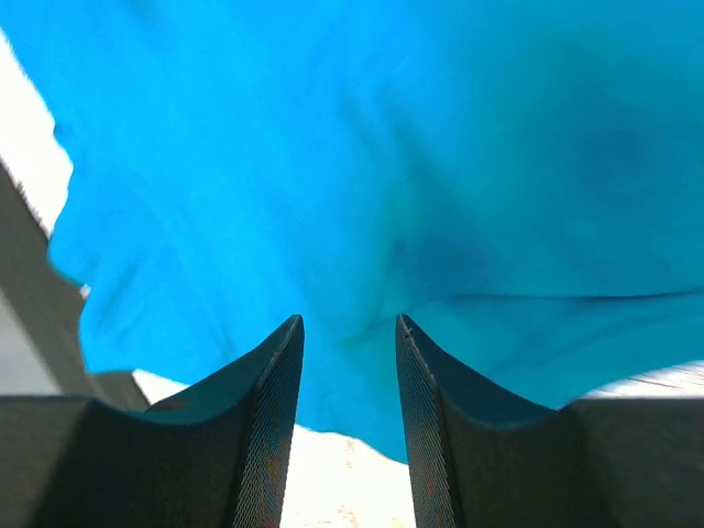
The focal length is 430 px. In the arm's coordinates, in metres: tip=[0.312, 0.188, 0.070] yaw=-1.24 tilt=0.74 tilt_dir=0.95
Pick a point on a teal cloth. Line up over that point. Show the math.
Teal cloth: at (480, 169)
Where the gripper would land: (405, 281)
Offset right in the image ≈ 0.030 m
Offset up in the image ≈ 0.050 m
Image right, in the arm's axes = (cos(yaw), sin(yaw)) = (cos(-1.24), sin(-1.24)) = (0.325, -0.946)
Image up, in the arm's axes = (-sin(yaw), cos(yaw)) = (0.946, 0.325)
Move = offset right * image right + offset up * image up = 0.030 * (0.325, -0.946) + 0.050 * (0.946, 0.325) = (0.057, -0.012) m
Goal = tip + move = (0.312, 0.188) + (0.057, -0.012) = (0.369, 0.176) m
Distance to move = sqrt(0.057^2 + (-0.012)^2) = 0.058 m
Lined up already (within 0.02 m)? 0.058 >= 0.02, so no
